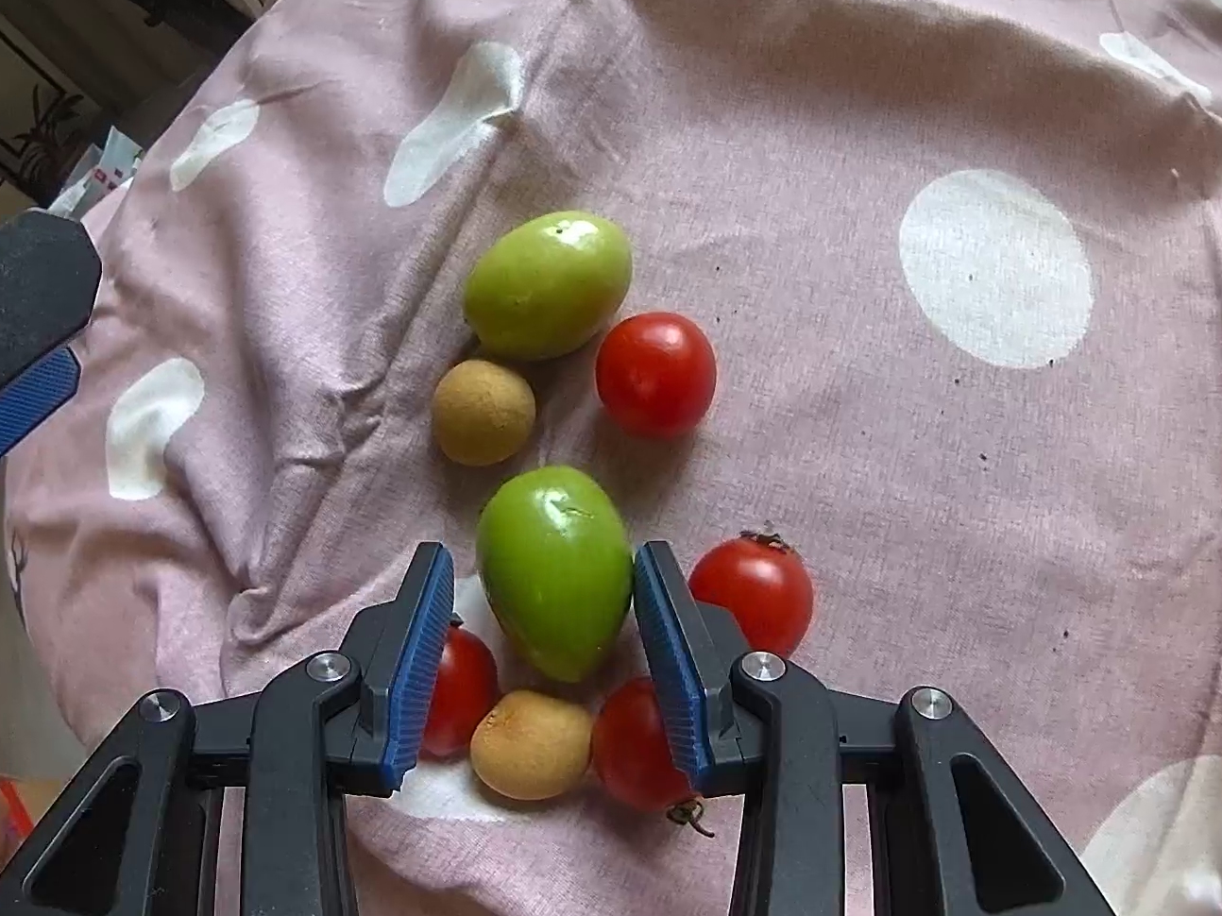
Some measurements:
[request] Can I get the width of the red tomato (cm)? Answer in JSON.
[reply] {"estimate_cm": 2.8}
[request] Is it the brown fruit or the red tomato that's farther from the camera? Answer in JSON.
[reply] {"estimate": "red tomato"}
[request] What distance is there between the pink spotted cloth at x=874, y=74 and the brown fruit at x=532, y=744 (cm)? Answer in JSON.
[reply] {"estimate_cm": 21.8}
